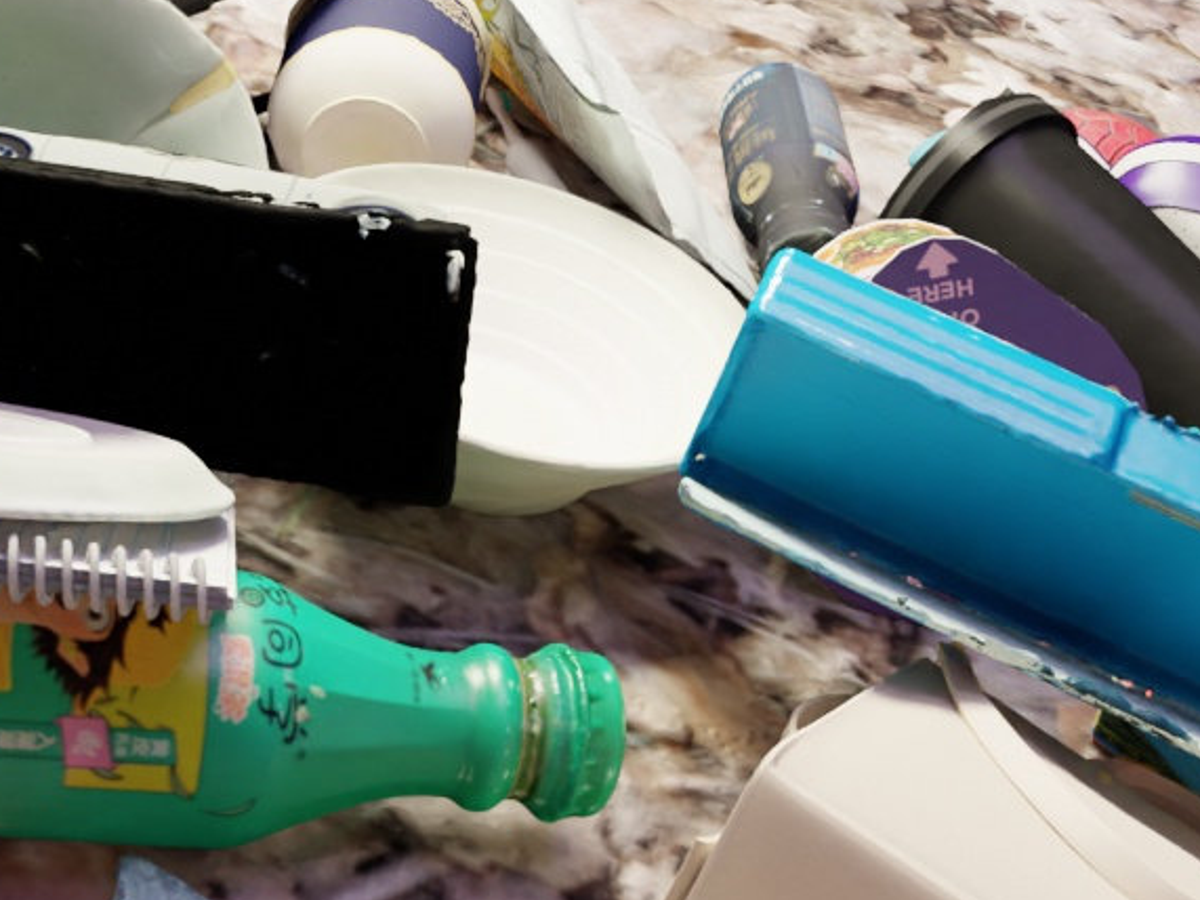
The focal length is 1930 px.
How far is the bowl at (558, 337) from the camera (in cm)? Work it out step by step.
Edge pixels: (318, 181), (679, 464)
True span ≈ 15.3 cm
Apparent span = sqrt((679 - 318)^2 + (464 - 181)^2) = 459 px
Distance from the camera = focal length * true span / apparent span = 1930 * 15.3 / 459 = 64.3 cm
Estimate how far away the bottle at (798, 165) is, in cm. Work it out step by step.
Edge pixels: (760, 63), (811, 251)
True span ≈ 8.5 cm
Apparent span = sqrt((811 - 760)^2 + (251 - 63)^2) = 195 px
Distance from the camera = focal length * true span / apparent span = 1930 * 8.5 / 195 = 84.1 cm
